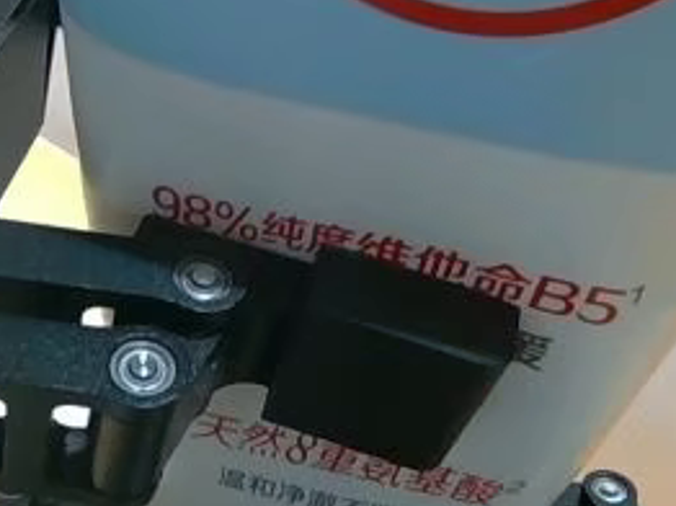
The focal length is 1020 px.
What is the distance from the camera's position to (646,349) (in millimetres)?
91

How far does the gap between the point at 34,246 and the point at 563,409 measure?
49 mm

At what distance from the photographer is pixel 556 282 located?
8.3 cm

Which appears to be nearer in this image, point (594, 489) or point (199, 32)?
point (199, 32)

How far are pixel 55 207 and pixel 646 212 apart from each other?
38.8cm

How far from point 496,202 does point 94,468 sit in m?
0.039

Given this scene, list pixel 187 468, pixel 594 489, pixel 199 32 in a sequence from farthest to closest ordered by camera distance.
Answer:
pixel 594 489 → pixel 187 468 → pixel 199 32

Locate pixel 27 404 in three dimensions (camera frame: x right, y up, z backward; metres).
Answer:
(-0.024, -0.011, -0.076)

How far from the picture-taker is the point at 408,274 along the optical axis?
8.3cm

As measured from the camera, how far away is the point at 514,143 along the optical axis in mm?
74

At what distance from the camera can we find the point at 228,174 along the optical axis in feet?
0.264

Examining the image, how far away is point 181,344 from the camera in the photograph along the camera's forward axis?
7.9 cm

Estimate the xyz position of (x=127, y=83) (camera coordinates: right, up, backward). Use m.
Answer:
(-0.016, 0.013, -0.077)

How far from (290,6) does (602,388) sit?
46mm

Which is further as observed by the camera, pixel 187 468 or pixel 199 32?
pixel 187 468

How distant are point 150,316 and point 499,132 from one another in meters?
0.030

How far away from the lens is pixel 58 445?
8.2 cm

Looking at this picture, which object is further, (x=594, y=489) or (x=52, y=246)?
(x=594, y=489)

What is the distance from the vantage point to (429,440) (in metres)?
0.089

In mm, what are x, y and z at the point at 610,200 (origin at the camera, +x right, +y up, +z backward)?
(20, 4, -76)

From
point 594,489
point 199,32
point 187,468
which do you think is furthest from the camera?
point 594,489

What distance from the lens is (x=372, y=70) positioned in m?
0.072
